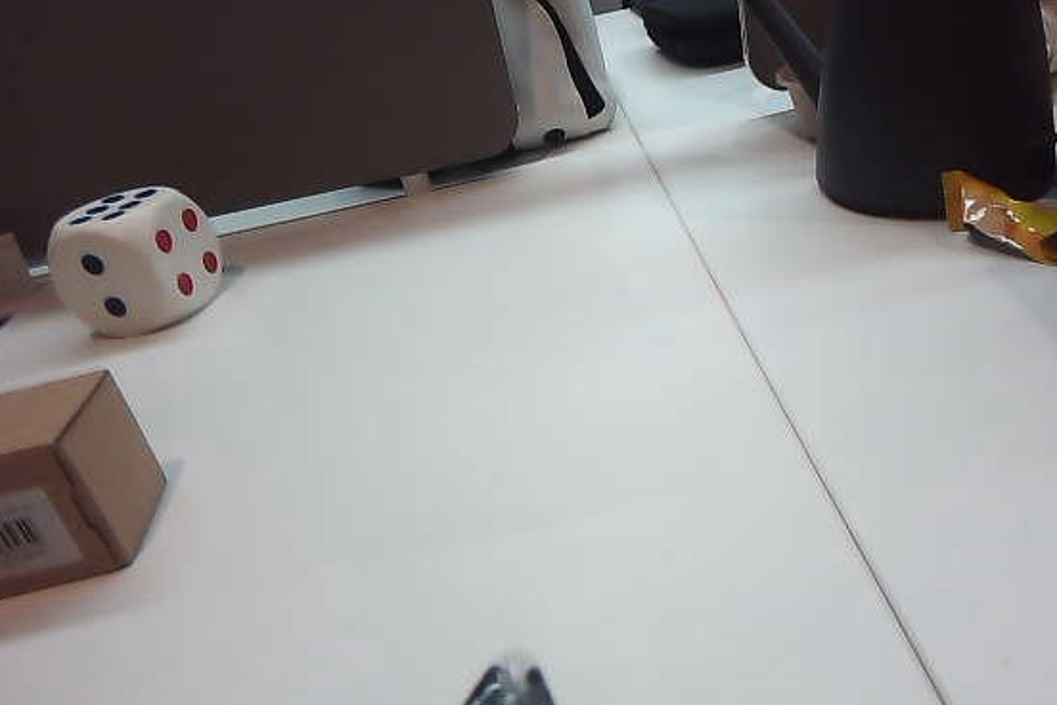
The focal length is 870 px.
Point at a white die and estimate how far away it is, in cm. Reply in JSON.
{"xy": [136, 257], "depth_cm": 57.3}
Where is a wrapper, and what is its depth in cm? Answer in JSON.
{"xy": [1015, 217], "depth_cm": 47.1}
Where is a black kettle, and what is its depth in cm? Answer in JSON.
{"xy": [948, 46], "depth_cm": 47.8}
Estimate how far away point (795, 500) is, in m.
0.335
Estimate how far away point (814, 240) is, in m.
0.531
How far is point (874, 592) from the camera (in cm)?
28.9
